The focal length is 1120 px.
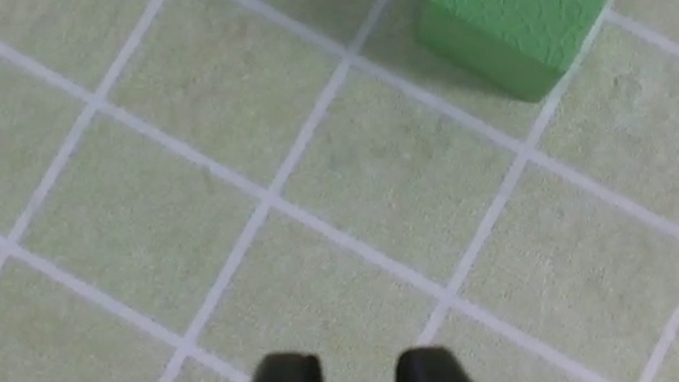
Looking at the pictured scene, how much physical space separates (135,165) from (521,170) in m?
0.09

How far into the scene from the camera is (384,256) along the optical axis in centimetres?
26.5

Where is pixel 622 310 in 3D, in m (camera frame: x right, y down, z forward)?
(0.065, 0.028, 0.264)

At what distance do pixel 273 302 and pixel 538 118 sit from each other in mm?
77

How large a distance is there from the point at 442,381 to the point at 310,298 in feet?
0.52

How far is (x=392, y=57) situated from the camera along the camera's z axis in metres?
0.27

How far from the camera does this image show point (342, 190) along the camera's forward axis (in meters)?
0.27

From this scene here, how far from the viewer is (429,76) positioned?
0.889ft

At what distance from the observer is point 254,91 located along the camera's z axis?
270mm

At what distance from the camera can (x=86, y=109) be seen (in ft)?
0.88

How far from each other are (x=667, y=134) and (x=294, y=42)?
3.61 inches

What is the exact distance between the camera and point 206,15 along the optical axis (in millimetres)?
272

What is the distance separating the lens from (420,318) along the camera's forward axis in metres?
0.26

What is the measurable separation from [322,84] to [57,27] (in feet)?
0.22

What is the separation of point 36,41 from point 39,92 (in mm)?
13

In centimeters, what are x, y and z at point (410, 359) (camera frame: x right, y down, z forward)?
(0.7, 1.7, 11.4)

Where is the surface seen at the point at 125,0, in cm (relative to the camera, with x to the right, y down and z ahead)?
(-5.2, -4.7, 27.2)

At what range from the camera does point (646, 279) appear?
0.27 meters
